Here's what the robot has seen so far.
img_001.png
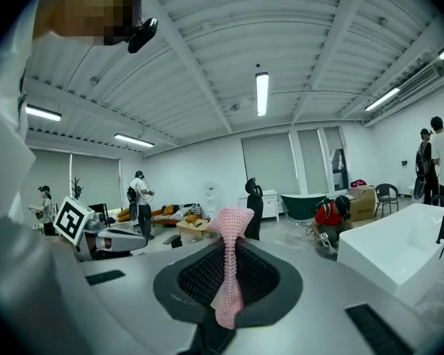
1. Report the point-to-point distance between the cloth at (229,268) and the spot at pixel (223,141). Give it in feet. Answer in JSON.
{"result_ft": 12.9}
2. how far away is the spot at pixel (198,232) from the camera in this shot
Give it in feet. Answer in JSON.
{"result_ft": 6.4}
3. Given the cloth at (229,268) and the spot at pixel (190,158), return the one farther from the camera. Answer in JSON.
{"result": "spot at pixel (190,158)"}
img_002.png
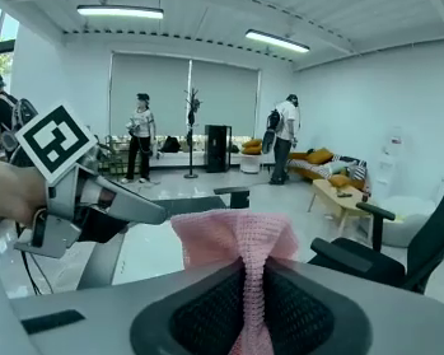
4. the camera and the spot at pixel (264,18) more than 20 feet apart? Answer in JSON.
{"result": false}
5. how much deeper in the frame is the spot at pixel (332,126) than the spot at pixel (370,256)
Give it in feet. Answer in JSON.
{"result_ft": 8.8}
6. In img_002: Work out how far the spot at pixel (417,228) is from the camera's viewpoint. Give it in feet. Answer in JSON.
{"result_ft": 4.4}
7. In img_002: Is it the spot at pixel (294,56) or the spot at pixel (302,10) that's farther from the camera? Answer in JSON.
{"result": "spot at pixel (294,56)"}
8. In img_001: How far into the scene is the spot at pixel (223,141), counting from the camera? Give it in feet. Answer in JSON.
{"result_ft": 12.5}
